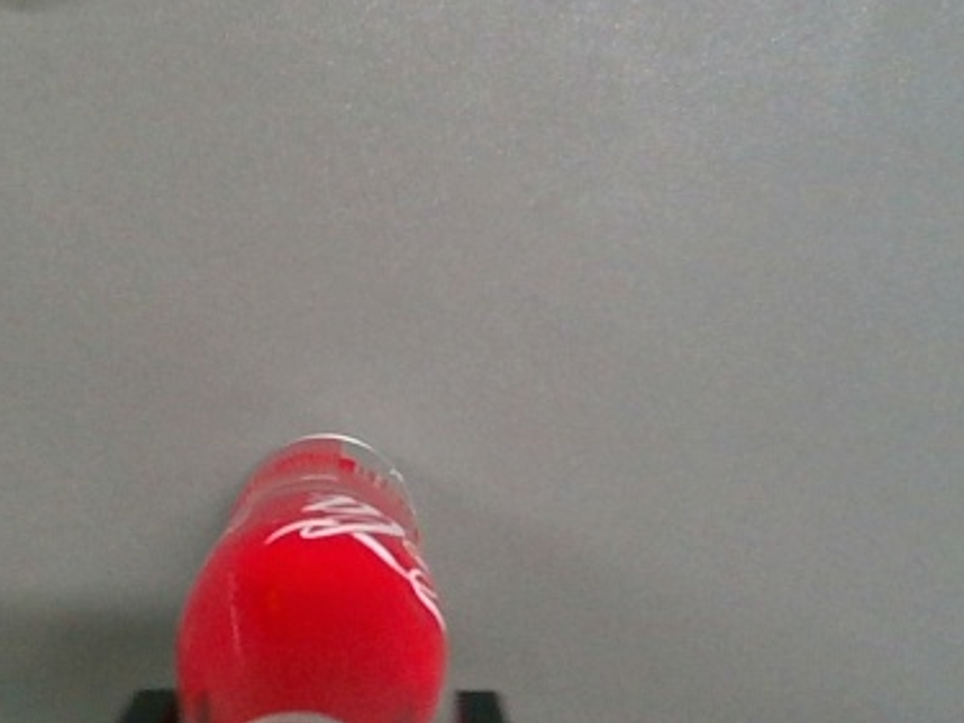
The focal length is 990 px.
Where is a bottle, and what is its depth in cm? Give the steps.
Pixel: (311, 639)
Edges: (183, 717), (432, 717)
Size in pixels = 432 - 183 = 249 px
Real size ≈ 3.8 cm
Distance from the camera = focal length · real size / size in pixels = 990 · 3.8 / 249 = 15.1 cm
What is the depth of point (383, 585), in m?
0.158
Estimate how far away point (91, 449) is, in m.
0.287
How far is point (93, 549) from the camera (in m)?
0.291
